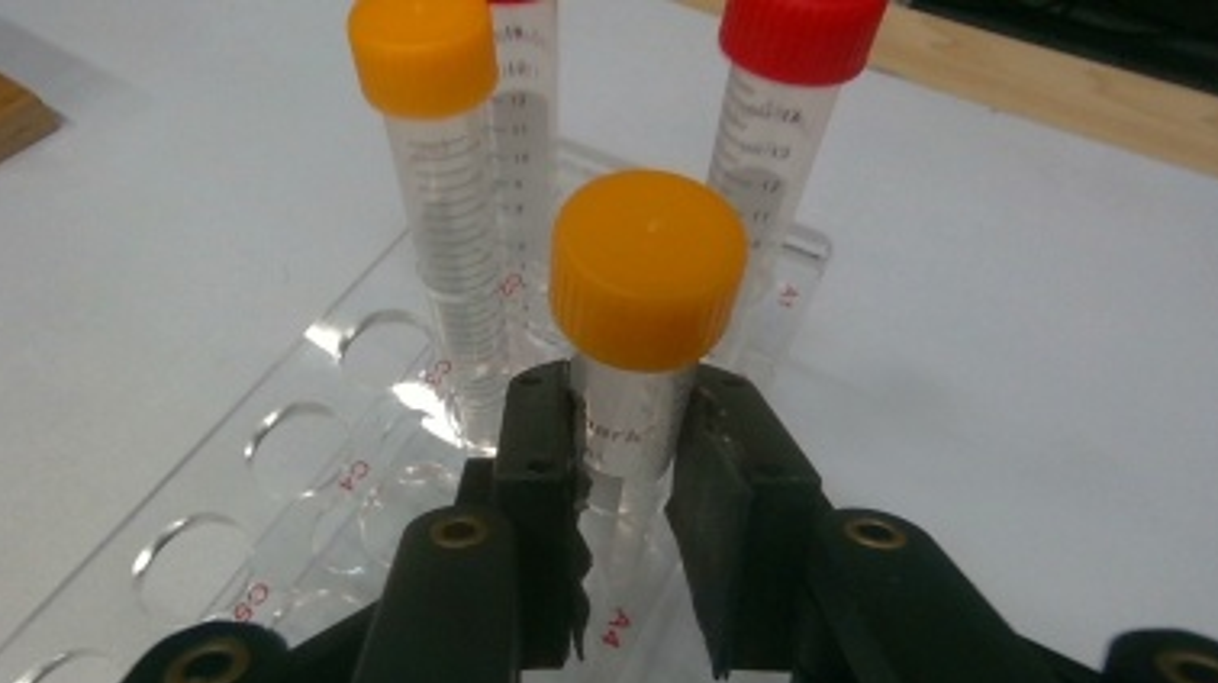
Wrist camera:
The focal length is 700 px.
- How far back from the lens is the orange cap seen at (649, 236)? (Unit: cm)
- Approximately 6.0 centimeters.
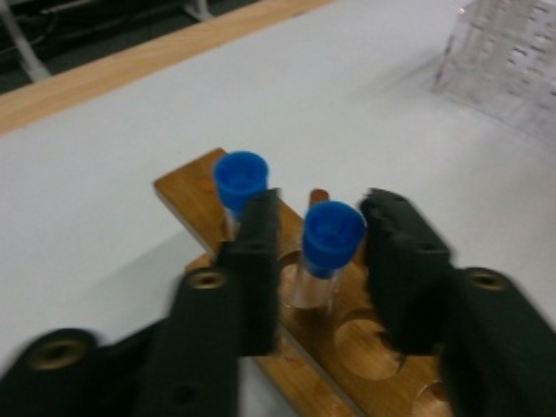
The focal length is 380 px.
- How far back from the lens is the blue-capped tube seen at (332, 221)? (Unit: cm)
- Approximately 9.1 centimeters.
